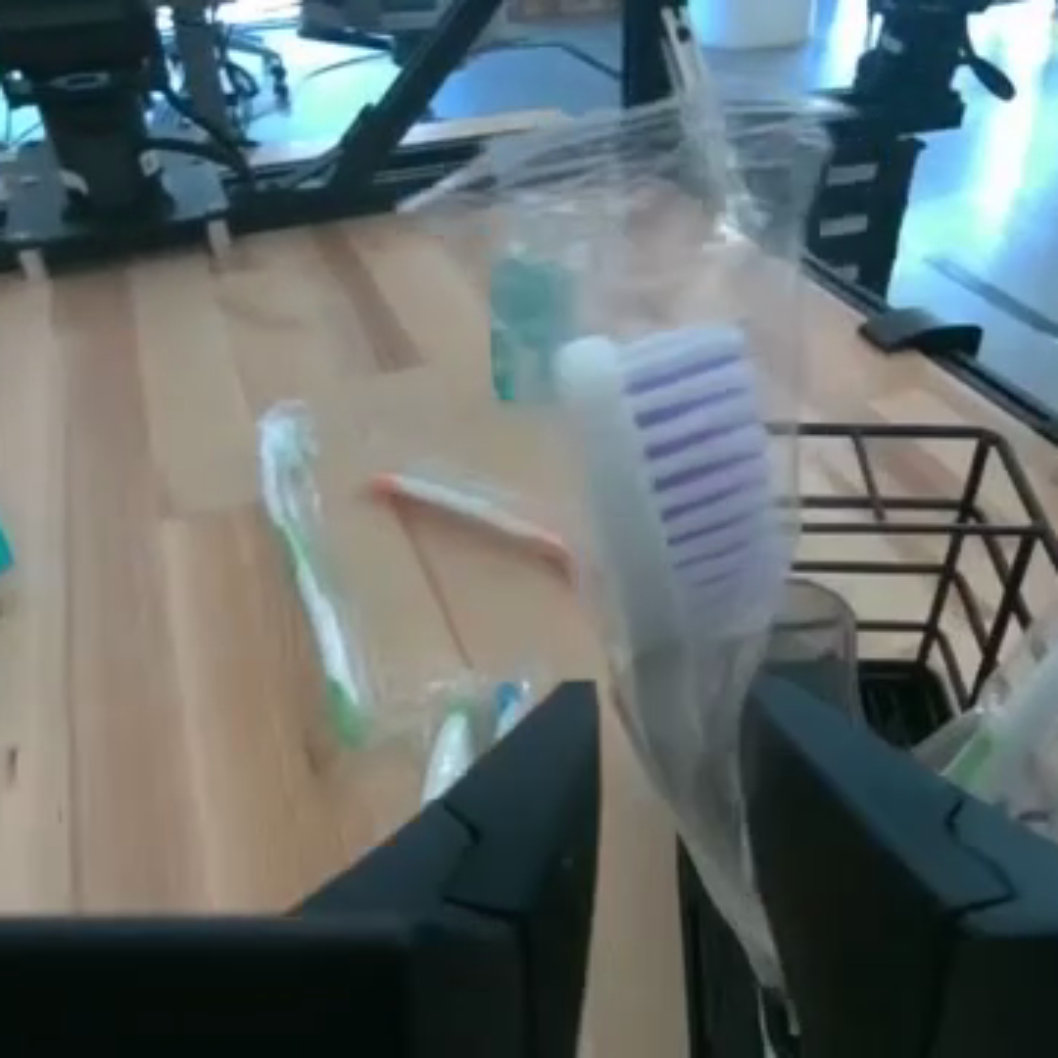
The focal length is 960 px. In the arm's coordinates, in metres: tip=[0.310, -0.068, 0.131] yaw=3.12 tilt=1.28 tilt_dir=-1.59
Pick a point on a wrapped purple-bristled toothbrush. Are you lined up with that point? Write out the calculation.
Wrapped purple-bristled toothbrush: pixel (674, 483)
Spot straight below the gripper: (678, 704)
Gap right in the picture ≈ -0.001 m
Gap up in the picture ≈ 0.006 m
Picture right, in the arm's axes = (cos(yaw), sin(yaw)) = (cos(3.12), sin(3.12)) = (-1.000, 0.022)
Picture up, in the arm's axes = (-sin(yaw), cos(yaw)) = (-0.022, -1.000)
Move = gap right · picture right + gap up · picture up = -0.001 · (-1.000, 0.022) + 0.006 · (-0.022, -1.000) = (0.001, -0.006) m
Target = tip + move = (0.310, -0.068) + (0.001, -0.006) = (0.311, -0.074) m
Distance to move = √(0.001² + (-0.006)²) = 0.006 m
Lined up (within 0.02 m)? 0.006 < 0.02, so yes
